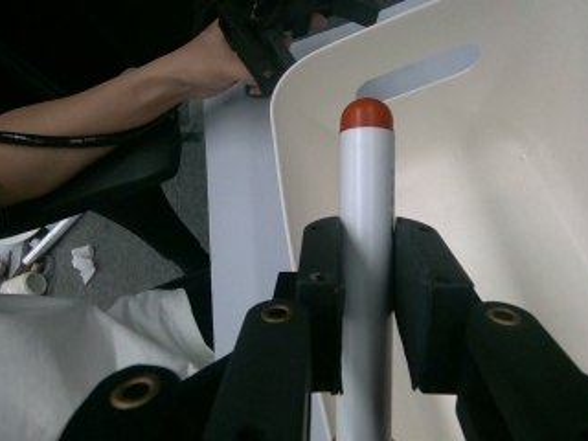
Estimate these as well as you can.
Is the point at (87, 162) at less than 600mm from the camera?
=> Yes.
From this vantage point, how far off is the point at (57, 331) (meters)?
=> 0.393m.
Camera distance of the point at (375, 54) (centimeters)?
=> 24.0cm.
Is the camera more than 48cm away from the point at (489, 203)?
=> No.
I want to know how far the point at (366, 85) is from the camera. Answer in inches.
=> 15.7in.
